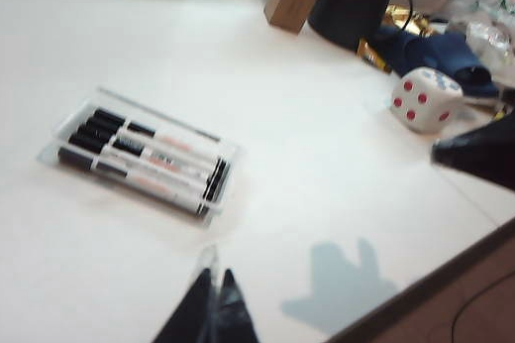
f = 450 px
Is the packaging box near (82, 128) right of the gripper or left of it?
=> left
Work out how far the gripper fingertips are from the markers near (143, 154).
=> 0.351 meters
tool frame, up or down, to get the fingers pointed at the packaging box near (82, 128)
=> down
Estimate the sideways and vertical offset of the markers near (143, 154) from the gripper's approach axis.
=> left: 0.105 meters / down: 0.168 meters
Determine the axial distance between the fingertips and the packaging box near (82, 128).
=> 0.299 meters
